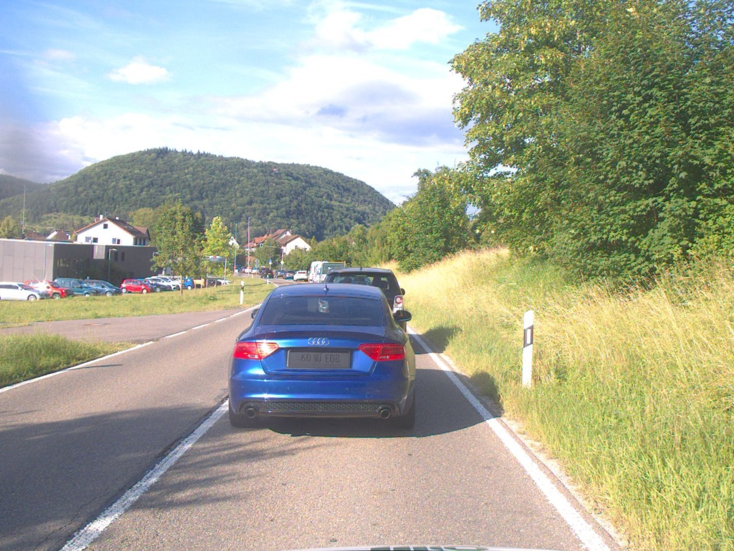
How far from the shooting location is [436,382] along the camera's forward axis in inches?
415

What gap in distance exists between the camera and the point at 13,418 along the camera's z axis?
775 centimetres

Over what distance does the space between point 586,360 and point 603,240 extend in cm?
932

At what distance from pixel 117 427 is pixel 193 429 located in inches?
30.5

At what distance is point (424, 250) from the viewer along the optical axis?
5753 centimetres

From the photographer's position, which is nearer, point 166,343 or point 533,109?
point 166,343

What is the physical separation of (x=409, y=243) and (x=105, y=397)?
5517cm

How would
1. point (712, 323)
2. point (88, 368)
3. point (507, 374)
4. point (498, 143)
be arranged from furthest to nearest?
1. point (498, 143)
2. point (88, 368)
3. point (507, 374)
4. point (712, 323)

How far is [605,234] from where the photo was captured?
17416 mm

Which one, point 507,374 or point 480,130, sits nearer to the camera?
point 507,374

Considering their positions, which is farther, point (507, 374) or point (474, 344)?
point (474, 344)

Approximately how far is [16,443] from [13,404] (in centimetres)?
209

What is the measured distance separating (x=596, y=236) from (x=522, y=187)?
6823 millimetres

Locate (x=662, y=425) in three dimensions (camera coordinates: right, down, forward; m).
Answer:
(2.50, 1.21, 6.18)

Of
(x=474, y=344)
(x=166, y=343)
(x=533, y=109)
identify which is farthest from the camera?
(x=533, y=109)

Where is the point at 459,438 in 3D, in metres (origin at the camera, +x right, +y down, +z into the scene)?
(0.87, 1.46, 6.95)

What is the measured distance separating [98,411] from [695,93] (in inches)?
521

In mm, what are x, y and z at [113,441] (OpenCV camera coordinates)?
(-2266, 1407, 6700)

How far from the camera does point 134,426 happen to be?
7346 millimetres

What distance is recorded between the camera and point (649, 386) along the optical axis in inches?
336

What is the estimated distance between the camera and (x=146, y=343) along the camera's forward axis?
16.6 m

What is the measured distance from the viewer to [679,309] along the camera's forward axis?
10.5m

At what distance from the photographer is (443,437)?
23.1ft
